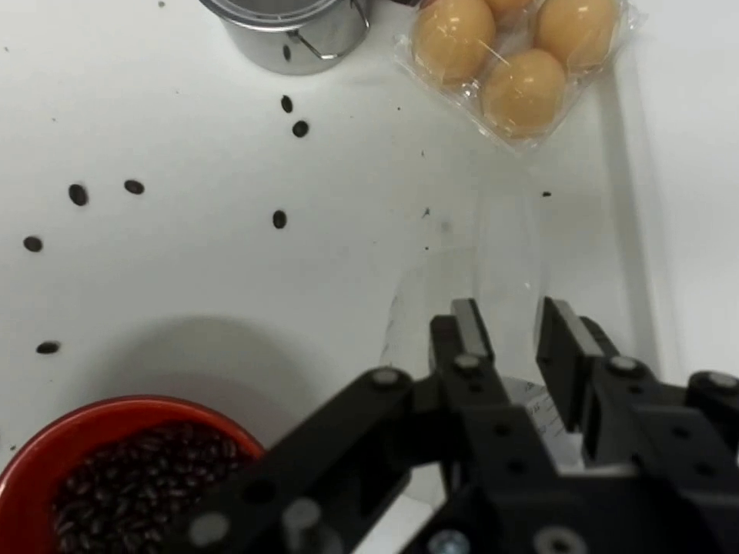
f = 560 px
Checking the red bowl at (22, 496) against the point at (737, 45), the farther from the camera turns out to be the point at (737, 45).
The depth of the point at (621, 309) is 34 centimetres.
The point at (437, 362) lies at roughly 14 centimetres from the camera.
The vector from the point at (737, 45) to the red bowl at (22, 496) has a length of 49 centimetres.
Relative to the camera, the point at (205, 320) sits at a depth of 34 centimetres.
